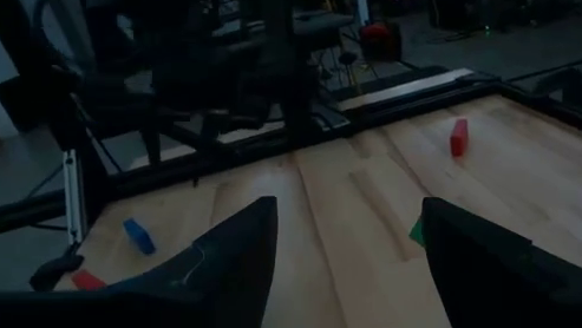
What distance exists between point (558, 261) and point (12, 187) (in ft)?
13.571

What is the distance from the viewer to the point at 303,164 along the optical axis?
24.60 inches

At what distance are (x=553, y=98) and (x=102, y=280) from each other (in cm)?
70.1

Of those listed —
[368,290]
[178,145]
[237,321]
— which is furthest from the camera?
[178,145]

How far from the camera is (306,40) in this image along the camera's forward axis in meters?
1.014

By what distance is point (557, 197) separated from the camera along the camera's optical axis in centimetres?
40.0

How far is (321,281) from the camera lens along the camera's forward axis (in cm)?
38.7

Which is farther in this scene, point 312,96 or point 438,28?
point 438,28

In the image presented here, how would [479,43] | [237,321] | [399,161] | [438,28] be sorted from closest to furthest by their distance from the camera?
[237,321]
[399,161]
[479,43]
[438,28]

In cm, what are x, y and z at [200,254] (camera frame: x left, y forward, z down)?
(1.7, 7.3, 1.7)

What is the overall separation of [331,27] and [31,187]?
10.658 ft

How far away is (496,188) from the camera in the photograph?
1.449 ft

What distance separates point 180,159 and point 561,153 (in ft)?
1.981

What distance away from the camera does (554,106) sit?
54.8 centimetres

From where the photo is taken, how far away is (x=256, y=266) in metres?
0.085

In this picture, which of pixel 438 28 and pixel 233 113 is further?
pixel 438 28

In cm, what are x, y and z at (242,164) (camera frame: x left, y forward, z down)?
(8.4, 68.1, 0.0)

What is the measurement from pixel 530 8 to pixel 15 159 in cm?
595.7

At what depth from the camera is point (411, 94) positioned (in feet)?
2.414

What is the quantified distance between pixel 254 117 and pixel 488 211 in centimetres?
27.8

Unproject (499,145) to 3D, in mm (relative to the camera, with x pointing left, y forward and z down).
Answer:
(-294, 519, -26)

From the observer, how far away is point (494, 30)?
432.7 cm
